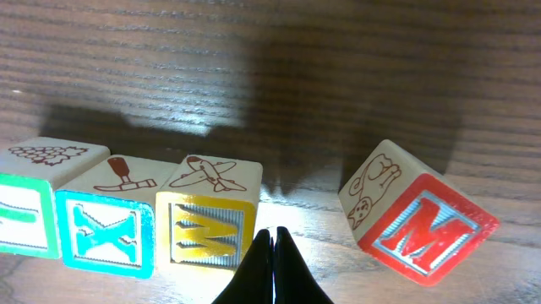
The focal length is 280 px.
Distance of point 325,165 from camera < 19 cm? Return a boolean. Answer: True
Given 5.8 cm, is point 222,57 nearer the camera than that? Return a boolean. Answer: False
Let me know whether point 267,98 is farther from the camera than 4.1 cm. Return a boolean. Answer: True
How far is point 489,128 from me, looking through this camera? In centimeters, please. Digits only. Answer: 9.9
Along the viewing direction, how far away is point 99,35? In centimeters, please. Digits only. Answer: 9.4
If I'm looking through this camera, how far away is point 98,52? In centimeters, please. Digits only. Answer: 9.6
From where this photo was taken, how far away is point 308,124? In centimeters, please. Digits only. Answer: 10.2
